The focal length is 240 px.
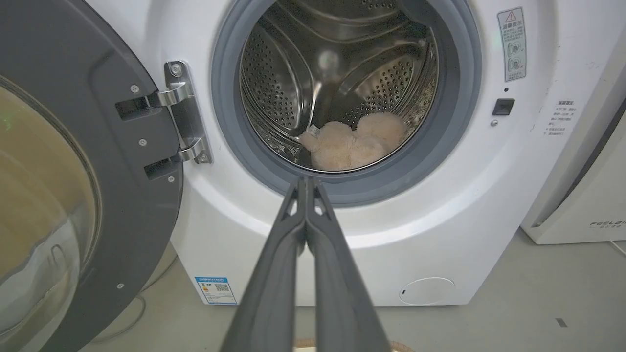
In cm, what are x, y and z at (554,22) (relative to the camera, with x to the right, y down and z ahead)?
(26.1, -15.7, 23.8)

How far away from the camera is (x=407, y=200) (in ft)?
1.298

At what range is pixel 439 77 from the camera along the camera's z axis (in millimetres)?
354

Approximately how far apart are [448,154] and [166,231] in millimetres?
412

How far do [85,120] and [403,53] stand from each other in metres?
0.656

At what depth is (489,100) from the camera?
303 mm

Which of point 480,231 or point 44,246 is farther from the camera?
point 480,231

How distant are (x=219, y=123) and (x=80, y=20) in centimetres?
16.7

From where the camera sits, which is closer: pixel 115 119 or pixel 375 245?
pixel 115 119

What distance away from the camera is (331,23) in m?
0.561

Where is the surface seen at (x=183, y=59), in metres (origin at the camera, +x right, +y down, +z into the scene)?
(-0.152, -0.133, 0.289)

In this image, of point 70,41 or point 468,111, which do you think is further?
point 468,111

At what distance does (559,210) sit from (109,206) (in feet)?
3.172

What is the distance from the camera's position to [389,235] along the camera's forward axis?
0.423 meters

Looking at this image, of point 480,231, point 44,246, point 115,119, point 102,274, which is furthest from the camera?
point 480,231

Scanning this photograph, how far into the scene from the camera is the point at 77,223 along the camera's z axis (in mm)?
221

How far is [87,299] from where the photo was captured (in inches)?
11.10

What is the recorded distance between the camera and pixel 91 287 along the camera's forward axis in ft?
0.920

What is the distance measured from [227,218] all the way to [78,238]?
0.209 meters

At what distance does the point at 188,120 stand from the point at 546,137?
1.570ft

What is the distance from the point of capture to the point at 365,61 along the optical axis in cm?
63.1

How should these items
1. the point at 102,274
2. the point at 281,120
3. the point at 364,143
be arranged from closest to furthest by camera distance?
the point at 102,274
the point at 364,143
the point at 281,120

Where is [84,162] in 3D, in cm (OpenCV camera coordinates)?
(-22.5, -0.8, 23.6)
